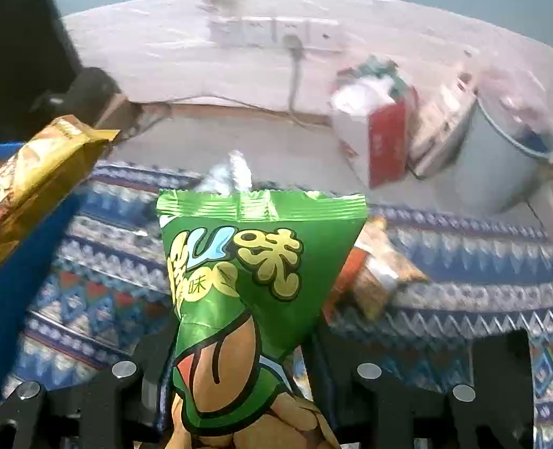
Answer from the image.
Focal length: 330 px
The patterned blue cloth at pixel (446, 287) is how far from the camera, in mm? 302 millimetres
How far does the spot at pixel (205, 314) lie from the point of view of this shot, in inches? 3 inches
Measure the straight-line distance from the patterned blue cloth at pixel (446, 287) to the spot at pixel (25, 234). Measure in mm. 361 millimetres
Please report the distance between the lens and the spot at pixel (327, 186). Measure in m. 0.83 metres
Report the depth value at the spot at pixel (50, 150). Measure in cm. 15 centimetres
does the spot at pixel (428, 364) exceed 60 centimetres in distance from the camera no
